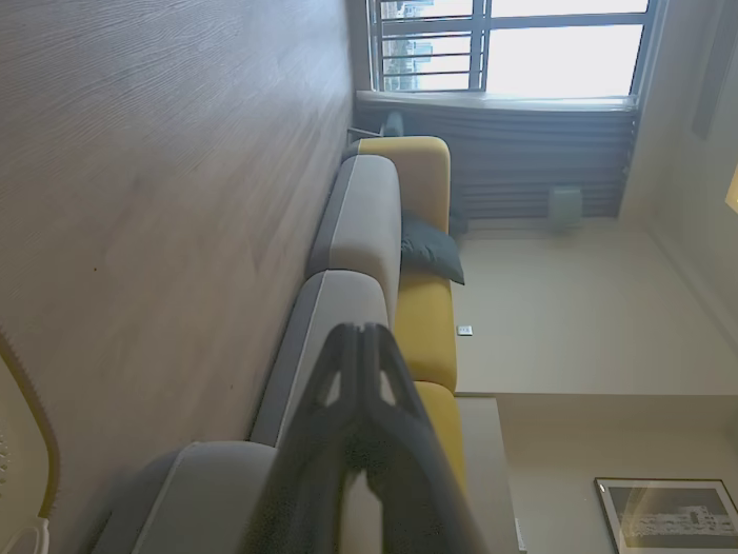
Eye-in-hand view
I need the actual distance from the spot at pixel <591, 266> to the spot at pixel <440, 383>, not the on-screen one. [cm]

184.1

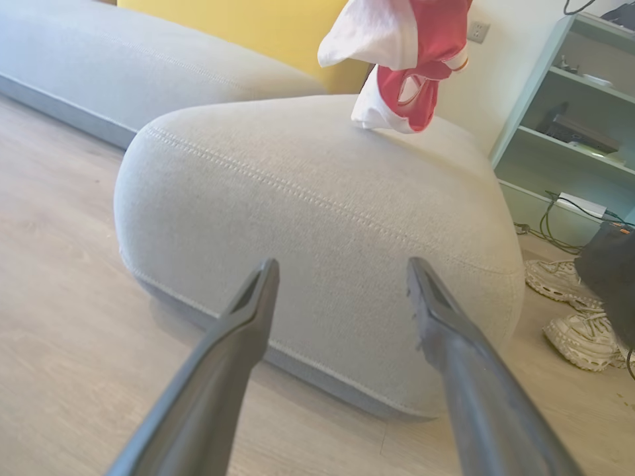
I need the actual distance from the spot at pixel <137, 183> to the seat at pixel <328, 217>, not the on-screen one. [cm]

25.9

